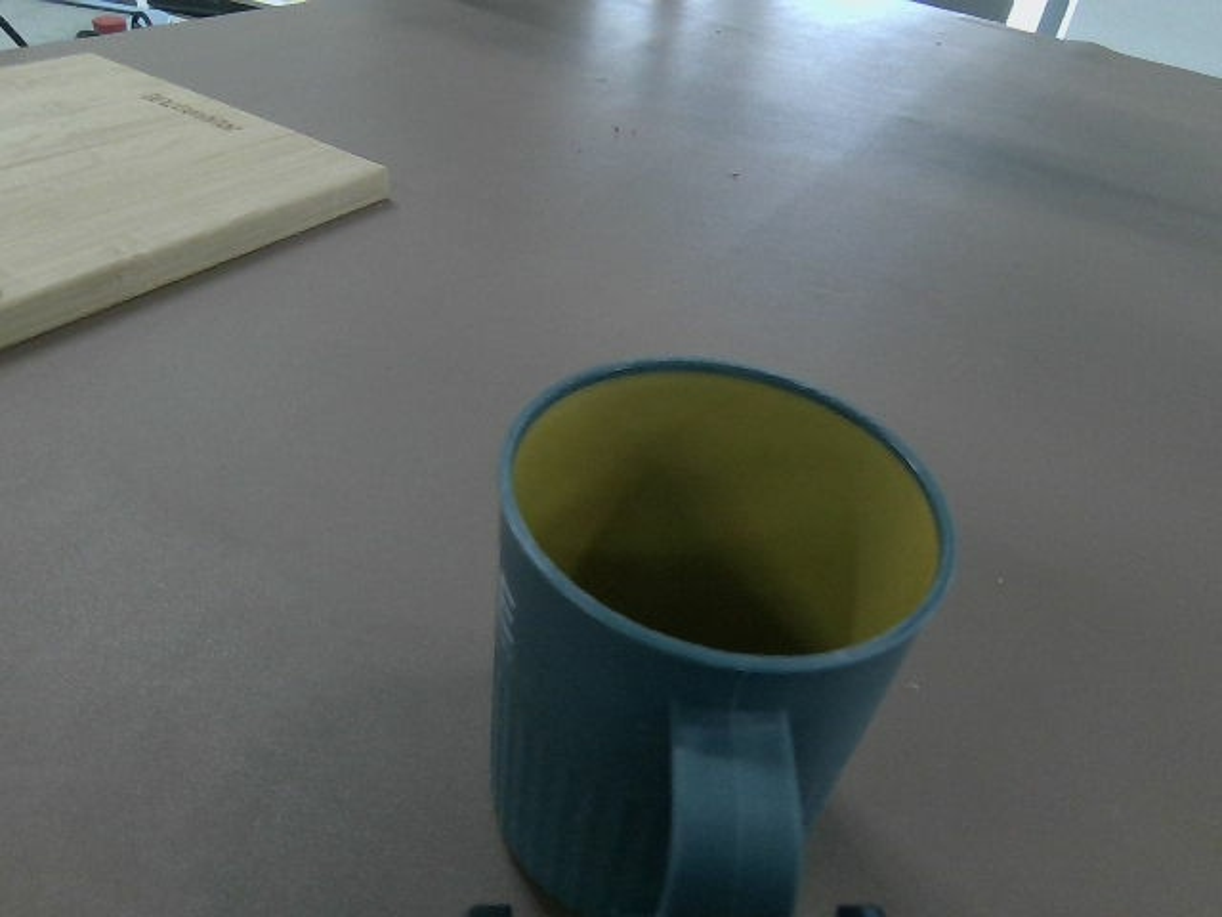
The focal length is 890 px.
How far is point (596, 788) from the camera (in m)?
0.153
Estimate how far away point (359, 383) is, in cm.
33.1
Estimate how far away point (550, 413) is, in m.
0.172
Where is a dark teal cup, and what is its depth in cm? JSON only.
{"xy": [728, 553], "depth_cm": 20.7}
